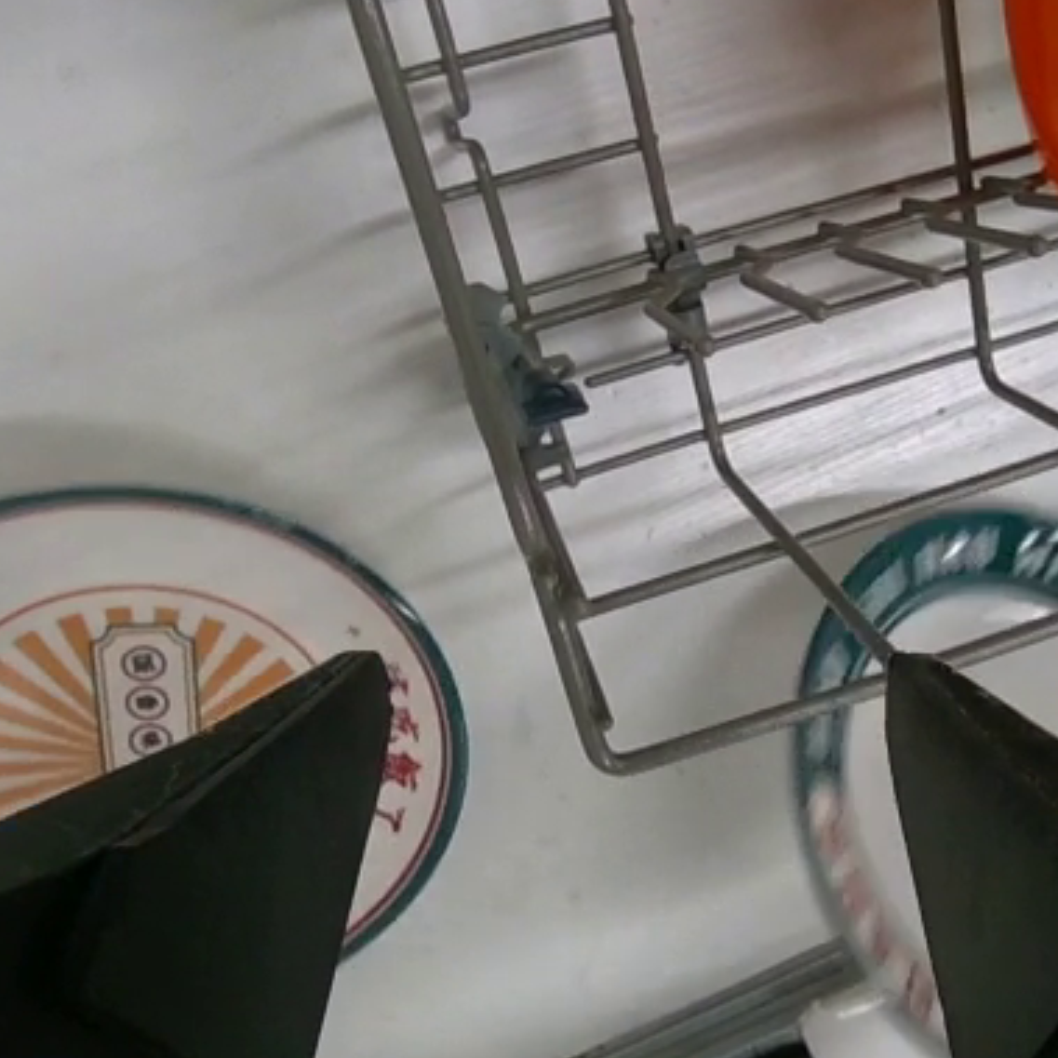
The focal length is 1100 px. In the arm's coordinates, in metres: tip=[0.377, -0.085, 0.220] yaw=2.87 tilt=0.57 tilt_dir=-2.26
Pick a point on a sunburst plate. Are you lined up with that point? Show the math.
Sunburst plate: pixel (54, 682)
Spot straight below the gripper: (484, 377)
Offset right in the picture ≈ -0.134 m
Offset up in the picture ≈ -0.082 m
Picture right, in the arm's axes = (cos(yaw), sin(yaw)) = (cos(2.87), sin(2.87)) = (-0.963, 0.268)
Picture up, in the arm's axes = (-sin(yaw), cos(yaw)) = (-0.268, -0.963)
Move = offset right × picture right + offset up × picture up = -0.134 × (-0.963, 0.268) + (-0.082) × (-0.268, -0.963) = (0.151, 0.043) m
New position = tip + move = (0.377, -0.085) + (0.151, 0.043) = (0.528, -0.042) m
Length of the move = √(0.151² + 0.043²) = 0.157 m
Lined up (within 0.02 m)? 0.157 ≥ 0.02, so no
